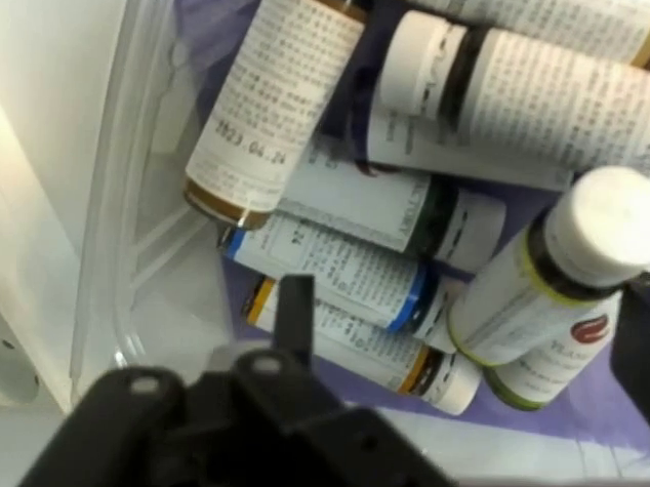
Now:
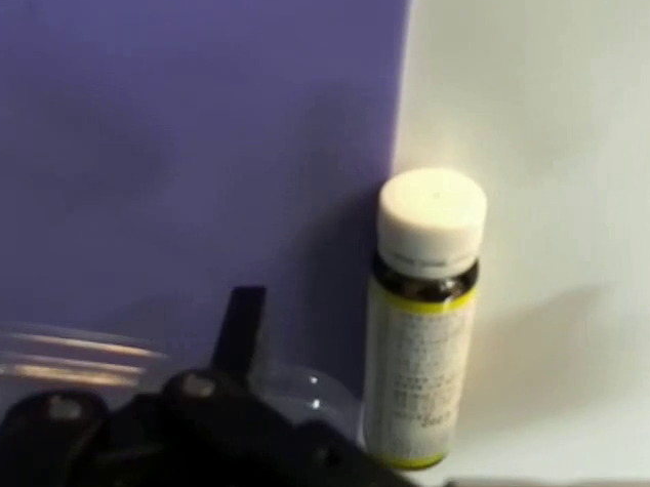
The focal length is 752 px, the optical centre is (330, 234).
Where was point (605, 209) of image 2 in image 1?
out of view
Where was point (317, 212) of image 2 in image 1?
out of view
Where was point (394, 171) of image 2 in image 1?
out of view
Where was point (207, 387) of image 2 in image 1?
on the gripper
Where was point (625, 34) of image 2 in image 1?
out of view
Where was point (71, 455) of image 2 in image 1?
on the gripper
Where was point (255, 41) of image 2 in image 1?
out of view
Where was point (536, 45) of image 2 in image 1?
out of view
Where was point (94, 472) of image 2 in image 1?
on the gripper
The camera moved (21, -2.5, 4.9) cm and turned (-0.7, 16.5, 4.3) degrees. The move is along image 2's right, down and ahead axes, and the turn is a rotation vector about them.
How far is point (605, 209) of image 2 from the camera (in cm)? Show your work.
In image 1: out of view, so can't triangulate
Estimated depth ≈ 17.9 cm
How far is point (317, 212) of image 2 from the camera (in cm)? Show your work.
In image 1: out of view, so can't triangulate
Estimated depth ≈ 17.5 cm
